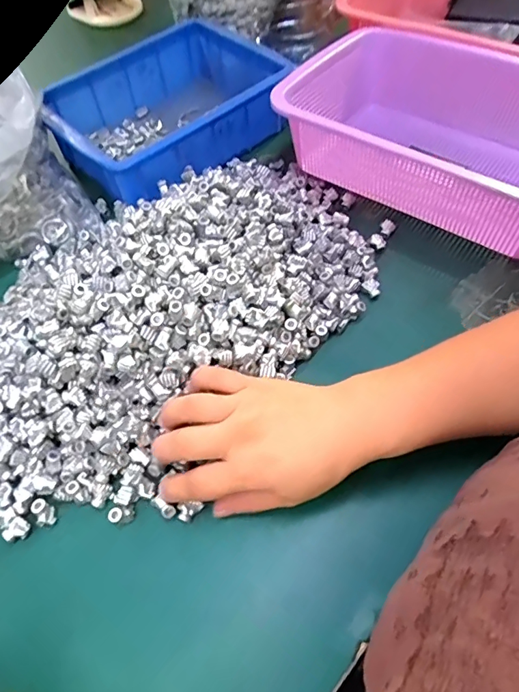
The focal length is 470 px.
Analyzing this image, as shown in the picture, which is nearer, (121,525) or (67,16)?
(121,525)

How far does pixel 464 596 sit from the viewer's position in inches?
7.98

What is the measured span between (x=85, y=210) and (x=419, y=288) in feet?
1.105

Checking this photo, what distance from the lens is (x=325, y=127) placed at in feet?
1.344

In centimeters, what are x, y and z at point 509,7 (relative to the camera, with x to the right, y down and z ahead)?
(30.9, -41.8, 57.4)

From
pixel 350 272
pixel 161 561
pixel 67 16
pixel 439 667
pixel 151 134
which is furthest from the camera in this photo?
pixel 67 16

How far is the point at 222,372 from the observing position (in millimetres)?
319

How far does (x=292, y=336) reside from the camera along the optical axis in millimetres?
368

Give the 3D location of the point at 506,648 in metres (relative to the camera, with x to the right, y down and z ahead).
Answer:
(0.092, 0.113, 0.174)

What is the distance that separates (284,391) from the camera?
0.310 metres

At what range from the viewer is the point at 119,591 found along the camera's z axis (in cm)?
30.6

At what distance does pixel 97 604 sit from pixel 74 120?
492 mm

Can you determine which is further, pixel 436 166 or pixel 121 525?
pixel 436 166

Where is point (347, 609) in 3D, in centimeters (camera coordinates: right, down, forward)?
(5.5, 16.4, 29.0)

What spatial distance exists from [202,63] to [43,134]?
0.239 metres

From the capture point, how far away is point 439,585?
0.221m

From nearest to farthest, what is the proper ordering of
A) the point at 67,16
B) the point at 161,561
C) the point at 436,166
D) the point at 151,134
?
1. the point at 161,561
2. the point at 436,166
3. the point at 151,134
4. the point at 67,16

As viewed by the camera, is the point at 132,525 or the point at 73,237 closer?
the point at 132,525

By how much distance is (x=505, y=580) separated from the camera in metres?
0.189

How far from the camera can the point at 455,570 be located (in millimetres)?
218

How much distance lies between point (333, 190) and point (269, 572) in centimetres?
36.1

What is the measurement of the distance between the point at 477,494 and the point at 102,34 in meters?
0.776

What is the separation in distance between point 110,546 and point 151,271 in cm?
19.9
